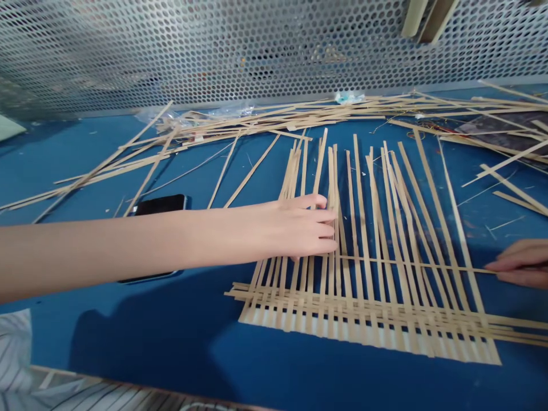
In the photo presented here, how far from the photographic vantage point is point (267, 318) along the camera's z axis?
0.572 ft

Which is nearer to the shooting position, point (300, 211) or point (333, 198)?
point (300, 211)

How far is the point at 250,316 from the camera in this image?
0.585 ft

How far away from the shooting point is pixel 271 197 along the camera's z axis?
0.268 metres

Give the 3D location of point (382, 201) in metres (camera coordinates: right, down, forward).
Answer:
(0.143, -0.008, 0.222)

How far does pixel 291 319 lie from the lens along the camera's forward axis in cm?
16.9

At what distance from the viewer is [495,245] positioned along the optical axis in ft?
0.551

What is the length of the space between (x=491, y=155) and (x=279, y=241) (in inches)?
13.70

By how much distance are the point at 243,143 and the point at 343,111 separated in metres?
0.214

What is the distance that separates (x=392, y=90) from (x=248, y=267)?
519 millimetres

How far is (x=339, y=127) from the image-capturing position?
0.320m

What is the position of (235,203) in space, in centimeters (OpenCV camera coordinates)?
(-5.5, -0.4, 26.9)

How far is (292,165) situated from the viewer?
10.75 inches

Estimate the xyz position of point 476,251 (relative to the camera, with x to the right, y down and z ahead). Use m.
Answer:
(0.213, 0.065, 0.169)

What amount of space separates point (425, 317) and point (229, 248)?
188mm

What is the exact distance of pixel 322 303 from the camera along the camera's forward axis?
0.557 feet

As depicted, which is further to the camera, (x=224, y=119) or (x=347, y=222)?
(x=224, y=119)

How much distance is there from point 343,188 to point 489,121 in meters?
0.281

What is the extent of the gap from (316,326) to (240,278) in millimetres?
96

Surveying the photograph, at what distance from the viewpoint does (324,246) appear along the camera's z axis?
161 mm
